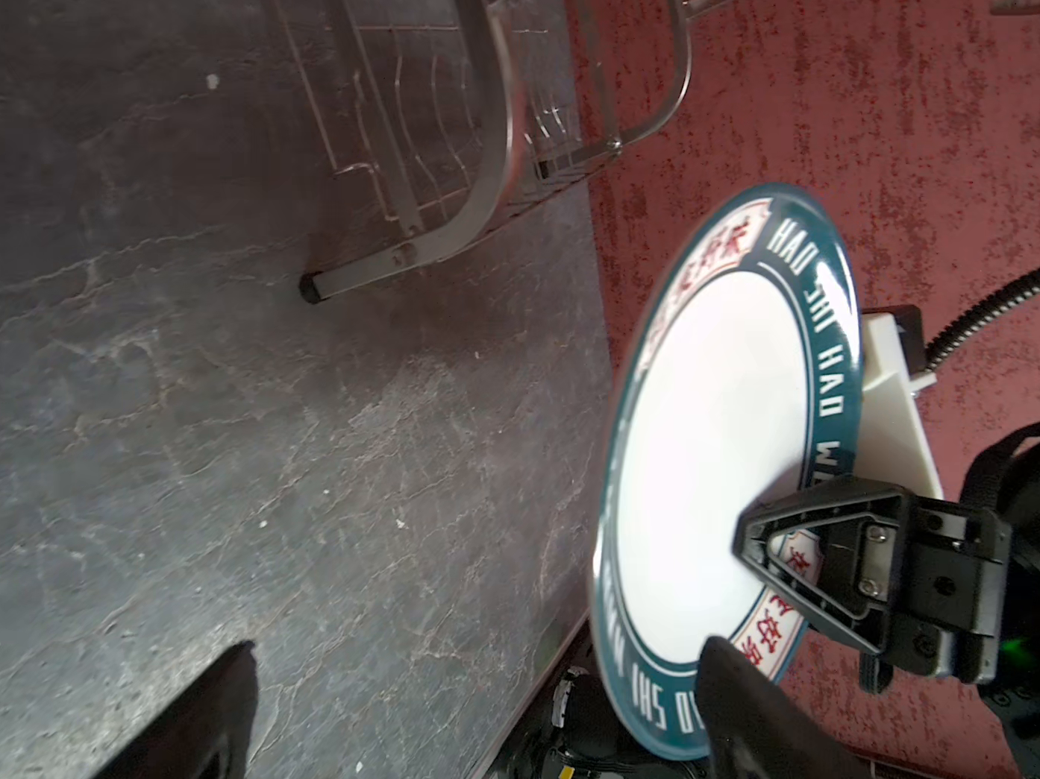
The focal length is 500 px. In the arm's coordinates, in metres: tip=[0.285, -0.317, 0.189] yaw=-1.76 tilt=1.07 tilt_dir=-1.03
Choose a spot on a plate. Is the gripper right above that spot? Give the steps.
Plate: pixel (738, 389)
Going straight down, the gripper lands at: (113, 562)
Gap right in the image: about 0.124 m
Gap up in the image: about 0.061 m
Image right, in the arm's axes = (cos(yaw), sin(yaw)) = (cos(-1.76), sin(-1.76)) = (-0.188, -0.982)
Image up, in the arm's axes = (-sin(yaw), cos(yaw)) = (0.982, -0.188)
Move = gap right * image right + gap up * image up = 0.124 * (-0.188, -0.982) + 0.061 * (0.982, -0.188) = (0.037, -0.133) m
Target = tip + move = (0.285, -0.317) + (0.037, -0.133) = (0.322, -0.450) m
Distance to move = sqrt(0.037^2 + (-0.133)^2) = 0.138 m
Lined up (within 0.02 m)? 0.138 >= 0.02, so no
